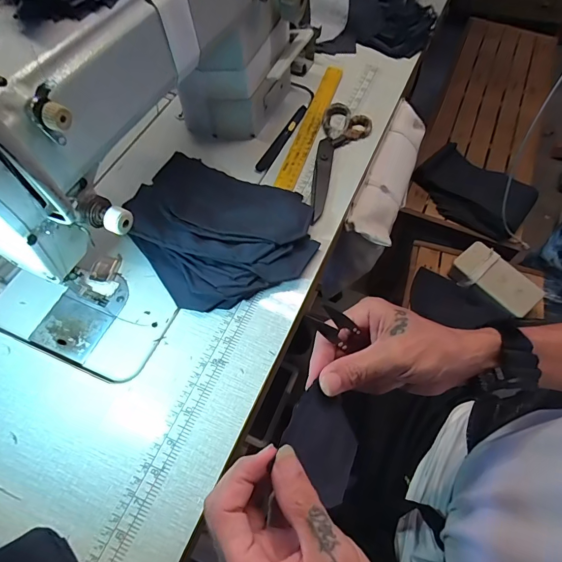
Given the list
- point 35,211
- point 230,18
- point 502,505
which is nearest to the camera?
point 35,211

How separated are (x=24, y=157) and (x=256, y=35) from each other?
326 millimetres

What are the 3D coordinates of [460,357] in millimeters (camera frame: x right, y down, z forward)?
(141, 60, 285)

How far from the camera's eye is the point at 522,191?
83.3 cm

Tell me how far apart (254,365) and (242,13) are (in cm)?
36.6

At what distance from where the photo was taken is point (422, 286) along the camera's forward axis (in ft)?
2.499

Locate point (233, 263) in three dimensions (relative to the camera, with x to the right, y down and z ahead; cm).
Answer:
(-4.9, -1.7, 40.0)

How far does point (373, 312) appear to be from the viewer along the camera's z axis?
11.56 inches

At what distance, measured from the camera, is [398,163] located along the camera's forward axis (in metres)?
0.537

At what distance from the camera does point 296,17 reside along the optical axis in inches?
18.00

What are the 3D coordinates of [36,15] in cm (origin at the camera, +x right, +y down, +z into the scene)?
(-15.5, -16.8, 25.9)

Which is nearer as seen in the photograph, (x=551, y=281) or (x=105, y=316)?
(x=105, y=316)

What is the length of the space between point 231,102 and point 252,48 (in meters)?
0.061

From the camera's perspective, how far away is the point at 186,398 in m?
0.352

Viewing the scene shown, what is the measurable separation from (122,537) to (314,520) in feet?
0.618

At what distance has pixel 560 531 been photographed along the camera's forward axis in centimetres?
23.9

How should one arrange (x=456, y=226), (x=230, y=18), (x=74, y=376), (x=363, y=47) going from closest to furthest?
(x=74, y=376), (x=230, y=18), (x=363, y=47), (x=456, y=226)

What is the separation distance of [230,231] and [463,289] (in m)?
0.538

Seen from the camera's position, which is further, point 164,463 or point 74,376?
point 74,376

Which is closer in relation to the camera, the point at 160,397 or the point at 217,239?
the point at 160,397

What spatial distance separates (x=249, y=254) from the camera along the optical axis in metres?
0.402

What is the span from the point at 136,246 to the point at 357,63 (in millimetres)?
448

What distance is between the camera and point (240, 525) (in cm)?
20.3
